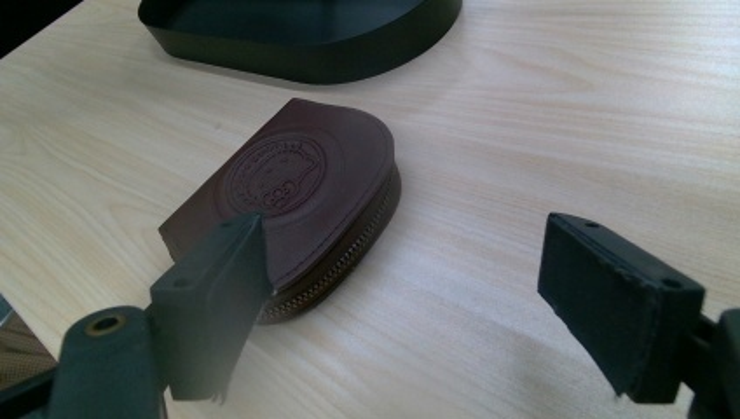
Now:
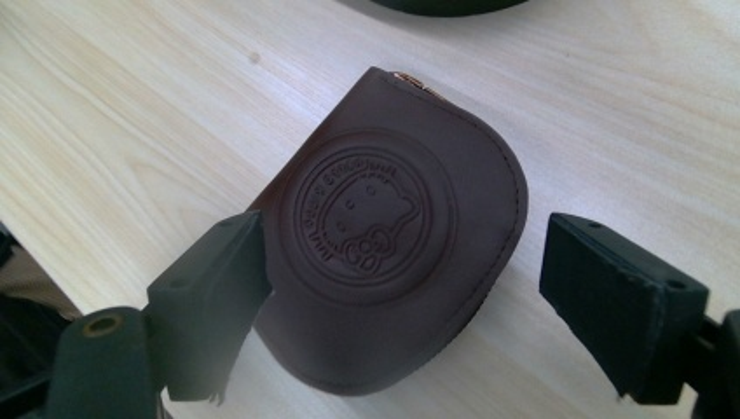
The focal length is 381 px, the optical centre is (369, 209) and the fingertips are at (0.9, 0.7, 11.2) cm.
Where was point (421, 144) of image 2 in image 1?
[320, 128]
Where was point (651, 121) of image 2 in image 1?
[495, 111]
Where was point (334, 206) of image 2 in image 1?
[256, 174]
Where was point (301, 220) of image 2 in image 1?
[231, 189]
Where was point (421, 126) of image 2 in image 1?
[321, 119]
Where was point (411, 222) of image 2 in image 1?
[311, 172]
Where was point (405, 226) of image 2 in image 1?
[307, 174]
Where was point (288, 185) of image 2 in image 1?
[222, 173]
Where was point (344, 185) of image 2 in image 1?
[265, 160]
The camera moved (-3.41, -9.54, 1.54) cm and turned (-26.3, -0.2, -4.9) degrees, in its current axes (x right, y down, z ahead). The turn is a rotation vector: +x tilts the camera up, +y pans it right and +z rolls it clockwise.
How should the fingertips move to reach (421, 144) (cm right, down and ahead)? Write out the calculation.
In image 1: (320, 128)
Lens distortion: small
Corrected for the turn = (320, 128) rotated by (26.3, 0.2, 4.9) degrees = (327, -97)
Parallax in y = -97 - 144 = -241 px
Pixels from centre = -97 - 209 = -306 px
Depth = (focal length × move down - pixels from centre × move ahead) / parallax = (381 × (-9.54) - (-306) × 1.54) / (-241) = (-3634.74 - (-471.24)) / (-241) = -3163.5 / (-241) = 13.1 cm
Right of the camera = (x - centre x) × depth / focal length = (421 - 369) × 13.1 / 381 = 1.8 cm
Down from the camera = (y - centre y) × depth / focal length = (144 - 209) × 13.1 / 381 = -2.2 cm
Offset = (right, down, depth) - fingertips = (1.8, -2.2, 13.1) - (0.9, 0.7, 11.2) = (0.9, -2.9, 1.9) cm
Between the fingers? no
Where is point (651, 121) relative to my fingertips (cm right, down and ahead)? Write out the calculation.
In image 1: (495, 111)
Lens distortion: small
Corrected for the turn = (495, 111) rotated by (26.3, 0.2, 4.9) degrees = (549, -103)
Parallax in y = -103 - 121 = -224 px
Pixels from centre = -103 - 209 = -312 px
Depth = (focal length × move down - pixels from centre × move ahead) / parallax = (381 × (-9.54) - (-312) × 1.54) / (-224) = (-3634.74 - (-480.48)) / (-224) = -3154.26 / (-224) = 14.1 cm
Right of the camera ≈ 10.6 cm
Down from the camera ≈ -3.3 cm
Offset = (right, down, depth) - fingertips = (10.6, -3.3, 14.1) - (0.9, 0.7, 11.2) = (9.7, -4.0, 2.9) cm
Between the fingers? no
